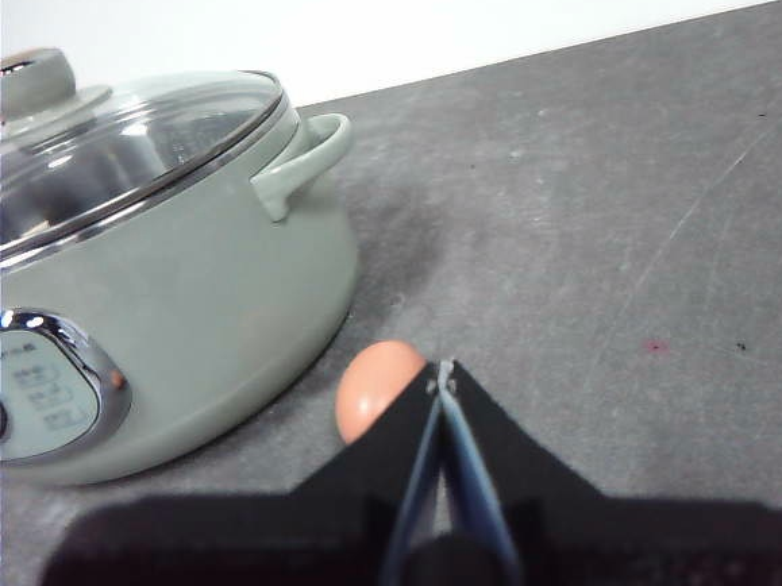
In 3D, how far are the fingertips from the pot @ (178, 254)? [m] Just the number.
0.173
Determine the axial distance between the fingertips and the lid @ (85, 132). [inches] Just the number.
8.4
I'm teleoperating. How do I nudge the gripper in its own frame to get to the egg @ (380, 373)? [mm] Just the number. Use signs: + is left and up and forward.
28, -74, 121
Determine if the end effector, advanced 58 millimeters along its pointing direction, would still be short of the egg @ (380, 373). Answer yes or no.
yes
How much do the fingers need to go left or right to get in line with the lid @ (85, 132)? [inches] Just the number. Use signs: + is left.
7.4
